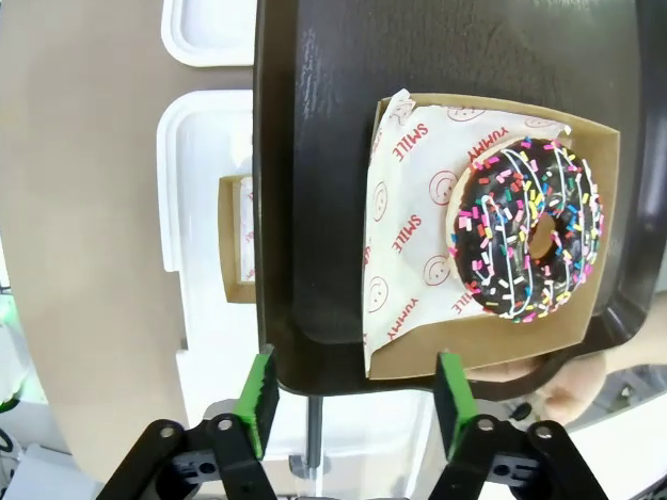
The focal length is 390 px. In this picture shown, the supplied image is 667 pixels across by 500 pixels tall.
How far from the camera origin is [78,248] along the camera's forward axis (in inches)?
14.91

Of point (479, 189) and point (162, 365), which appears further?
point (162, 365)

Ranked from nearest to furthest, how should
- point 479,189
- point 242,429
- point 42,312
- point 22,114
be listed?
point 242,429 → point 479,189 → point 22,114 → point 42,312

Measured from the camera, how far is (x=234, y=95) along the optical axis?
33.6 centimetres

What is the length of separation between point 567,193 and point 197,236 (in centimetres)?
33.9

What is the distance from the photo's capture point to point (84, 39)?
309 millimetres

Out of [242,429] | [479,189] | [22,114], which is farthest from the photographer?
[22,114]

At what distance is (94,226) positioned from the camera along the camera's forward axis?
0.37 meters

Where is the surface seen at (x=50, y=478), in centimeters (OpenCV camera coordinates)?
(-140.8, 111.7, 129.6)

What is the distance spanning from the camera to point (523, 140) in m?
0.16

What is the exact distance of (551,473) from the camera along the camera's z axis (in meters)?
0.08

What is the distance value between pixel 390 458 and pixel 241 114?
0.53 m

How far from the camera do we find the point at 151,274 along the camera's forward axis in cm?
40.1

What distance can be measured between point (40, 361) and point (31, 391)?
0.27m

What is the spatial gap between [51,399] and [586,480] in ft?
2.05

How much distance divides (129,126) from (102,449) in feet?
1.57

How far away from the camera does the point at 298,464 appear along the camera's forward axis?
1.507ft

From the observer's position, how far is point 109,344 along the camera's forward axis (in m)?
0.42

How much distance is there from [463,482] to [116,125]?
416 mm

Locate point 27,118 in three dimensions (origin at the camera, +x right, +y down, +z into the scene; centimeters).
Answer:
(-34.6, -15.2, 32.2)

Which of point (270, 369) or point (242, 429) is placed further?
point (270, 369)

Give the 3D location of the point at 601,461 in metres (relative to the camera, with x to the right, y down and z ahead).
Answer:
(0.737, 0.574, 0.764)

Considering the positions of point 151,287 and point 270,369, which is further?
point 151,287
